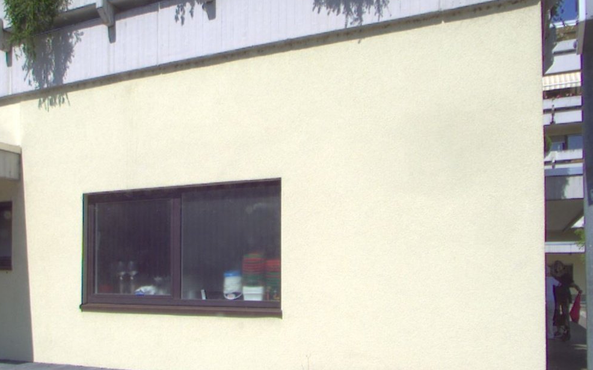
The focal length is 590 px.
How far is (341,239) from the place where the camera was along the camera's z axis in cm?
669

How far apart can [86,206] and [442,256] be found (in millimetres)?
4690

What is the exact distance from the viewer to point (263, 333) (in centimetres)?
682

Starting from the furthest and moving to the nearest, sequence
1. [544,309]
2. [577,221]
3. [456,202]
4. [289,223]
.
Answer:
[577,221] → [289,223] → [456,202] → [544,309]

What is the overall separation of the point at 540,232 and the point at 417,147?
142 cm

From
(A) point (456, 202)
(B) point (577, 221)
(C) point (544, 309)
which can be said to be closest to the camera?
(C) point (544, 309)

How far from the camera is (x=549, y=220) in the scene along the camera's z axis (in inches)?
238

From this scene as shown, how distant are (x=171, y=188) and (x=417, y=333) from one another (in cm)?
345

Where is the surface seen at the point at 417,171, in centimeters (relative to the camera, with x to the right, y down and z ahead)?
(124, -12, 653)

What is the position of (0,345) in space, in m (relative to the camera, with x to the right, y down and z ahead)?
(-4.43, 2.29, 8.14)

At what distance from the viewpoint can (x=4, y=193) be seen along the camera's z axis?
8464 millimetres

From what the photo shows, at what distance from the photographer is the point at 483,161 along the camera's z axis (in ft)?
20.8

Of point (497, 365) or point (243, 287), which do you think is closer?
point (497, 365)

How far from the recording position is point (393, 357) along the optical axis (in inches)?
250

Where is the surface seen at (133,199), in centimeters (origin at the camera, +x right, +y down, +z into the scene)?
(-219, 17, 775)

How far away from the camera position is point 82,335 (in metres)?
7.66

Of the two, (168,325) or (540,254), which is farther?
(168,325)

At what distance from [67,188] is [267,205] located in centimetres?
301

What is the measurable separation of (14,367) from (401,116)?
5.82 meters

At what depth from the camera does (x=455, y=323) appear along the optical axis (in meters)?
6.19

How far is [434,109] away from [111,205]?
4298 millimetres

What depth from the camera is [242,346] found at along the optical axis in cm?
690

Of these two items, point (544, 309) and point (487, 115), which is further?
point (487, 115)
